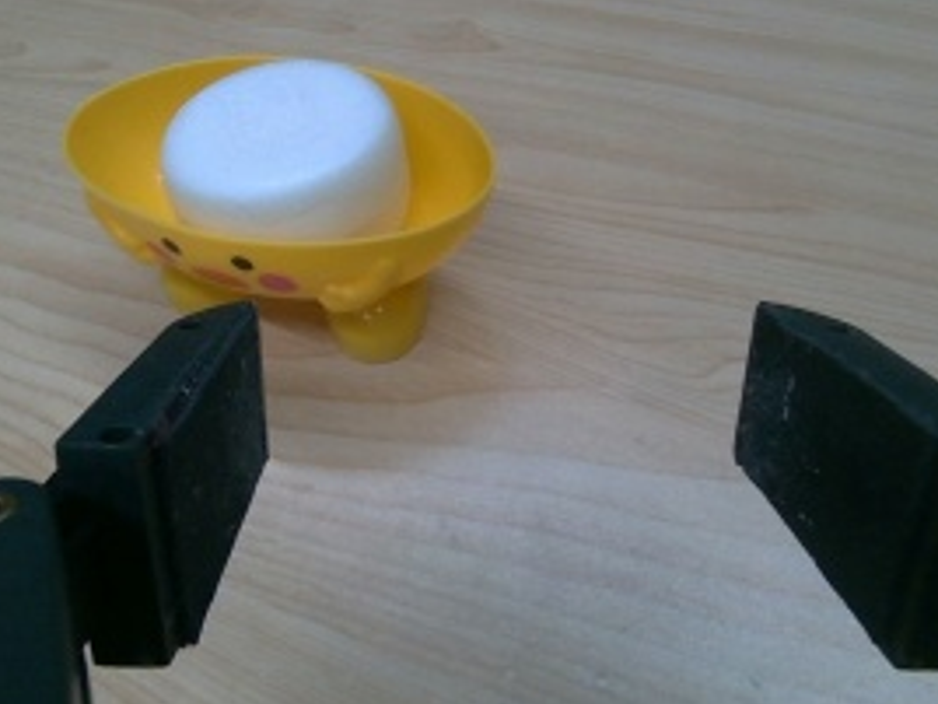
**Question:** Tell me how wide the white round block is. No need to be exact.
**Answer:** 6 centimetres

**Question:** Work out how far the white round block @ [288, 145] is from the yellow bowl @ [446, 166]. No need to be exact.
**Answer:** 5 centimetres

